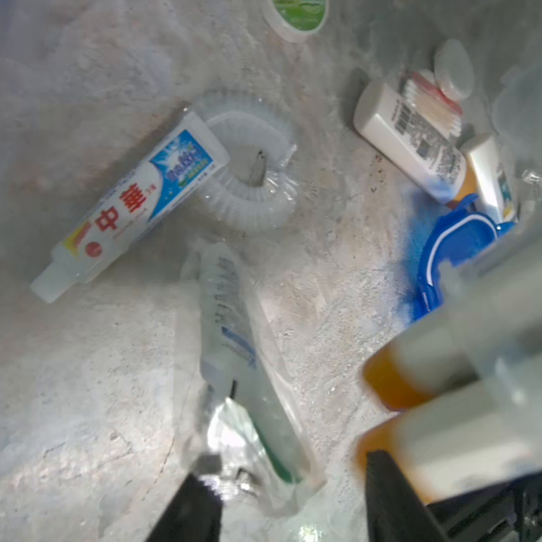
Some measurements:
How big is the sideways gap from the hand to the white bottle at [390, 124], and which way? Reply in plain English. About 0.066 meters right, I think.
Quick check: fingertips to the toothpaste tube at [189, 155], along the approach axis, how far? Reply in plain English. The toothpaste tube at [189, 155]: 0.124 meters.
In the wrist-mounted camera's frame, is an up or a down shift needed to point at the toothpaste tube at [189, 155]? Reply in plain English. Should be up.
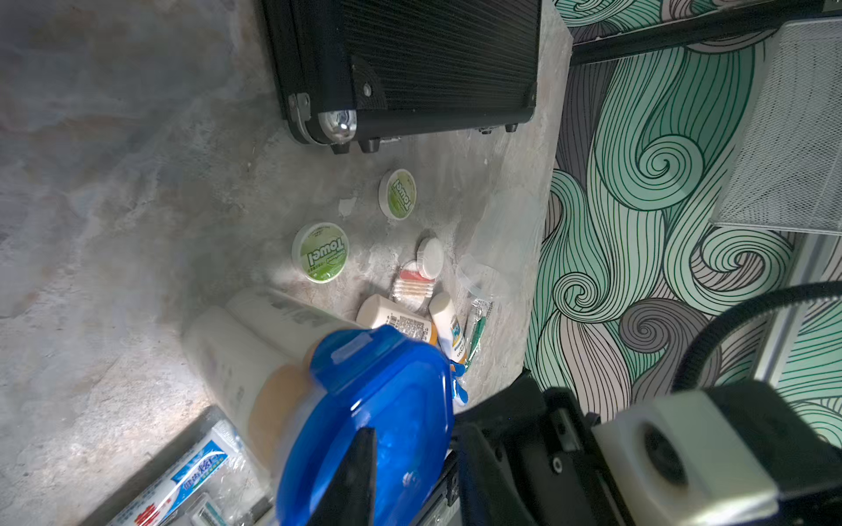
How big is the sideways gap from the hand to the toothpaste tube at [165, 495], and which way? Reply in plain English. About 0.150 meters left, I think.
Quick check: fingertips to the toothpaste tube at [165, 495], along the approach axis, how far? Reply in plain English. The toothpaste tube at [165, 495]: 0.038 meters.
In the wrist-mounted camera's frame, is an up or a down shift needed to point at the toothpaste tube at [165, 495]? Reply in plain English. Should be down.
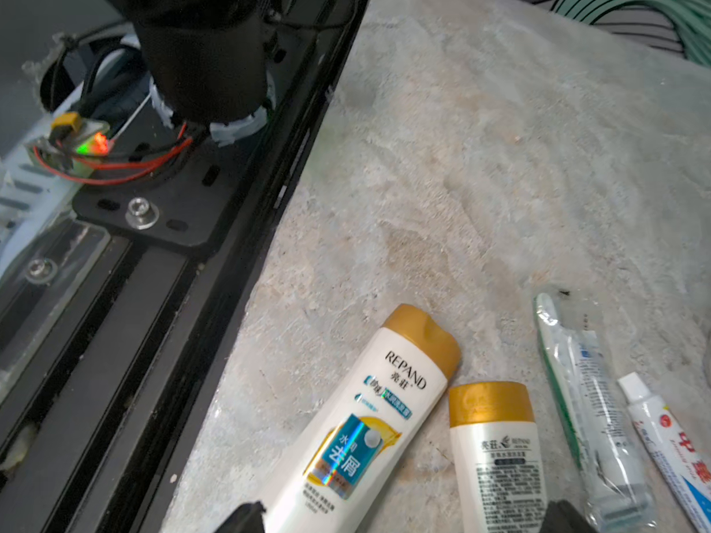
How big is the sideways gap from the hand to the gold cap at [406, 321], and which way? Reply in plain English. About 0.004 meters right, I think.
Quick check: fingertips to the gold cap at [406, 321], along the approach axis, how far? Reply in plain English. The gold cap at [406, 321]: 0.114 meters.
